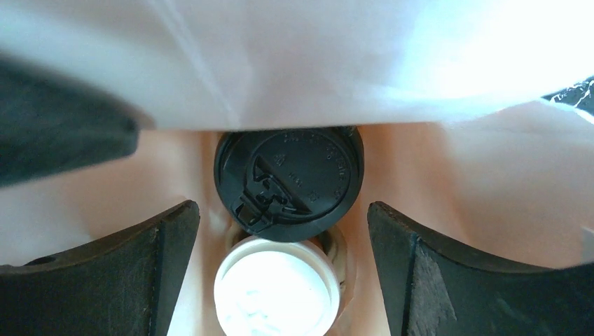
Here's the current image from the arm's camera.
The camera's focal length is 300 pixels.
Relative to the camera, is the surface at <267, 144> nearer than the surface at <487, 320>?
a. No
b. Yes
a

Which of the black-lidded cup seen at <288, 184> or the surface at <403, 295> is the shorter distance from the camera?
a. the black-lidded cup seen at <288, 184>
b. the surface at <403, 295>
b

Okay, the surface at <318, 184> versus the surface at <468, 297>: which one's closer to the camera?
a. the surface at <318, 184>
b. the surface at <468, 297>
b

